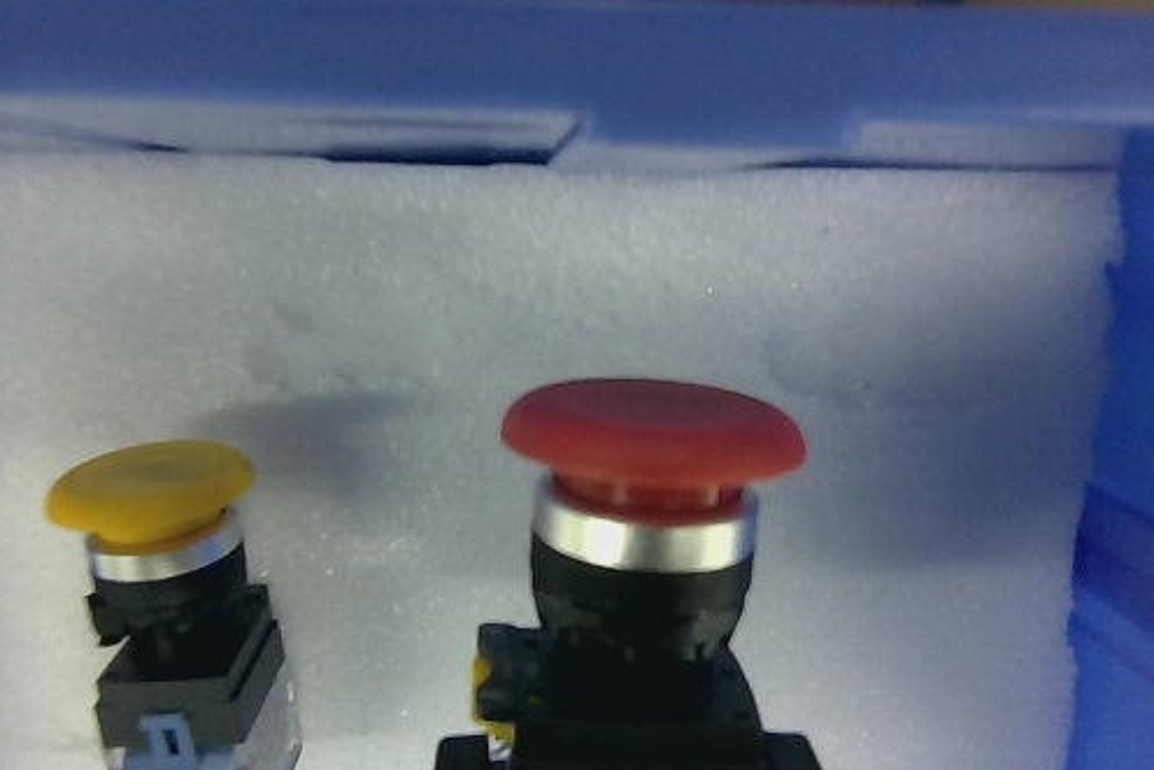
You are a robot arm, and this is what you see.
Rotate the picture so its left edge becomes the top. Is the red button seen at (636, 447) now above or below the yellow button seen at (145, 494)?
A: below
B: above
A
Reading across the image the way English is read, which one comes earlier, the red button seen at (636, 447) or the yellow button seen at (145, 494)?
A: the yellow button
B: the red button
A
